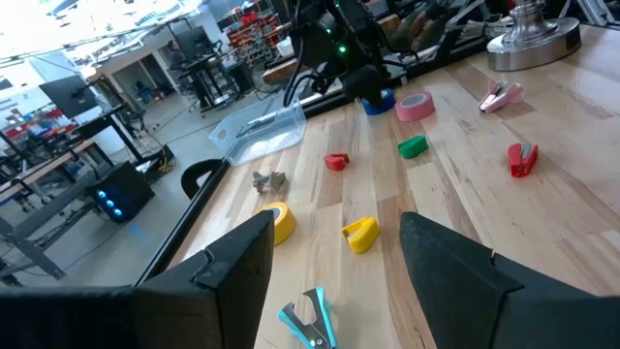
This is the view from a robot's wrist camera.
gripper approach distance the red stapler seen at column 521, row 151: 218 mm
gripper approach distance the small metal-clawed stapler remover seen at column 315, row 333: 98 mm
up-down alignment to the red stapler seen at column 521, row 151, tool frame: Down by 30 mm
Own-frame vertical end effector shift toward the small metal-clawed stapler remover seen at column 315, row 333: Down
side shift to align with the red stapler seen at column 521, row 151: Right by 207 mm
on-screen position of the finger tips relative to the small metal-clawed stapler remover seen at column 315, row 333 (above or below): Above
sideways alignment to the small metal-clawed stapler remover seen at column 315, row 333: Left by 8 mm
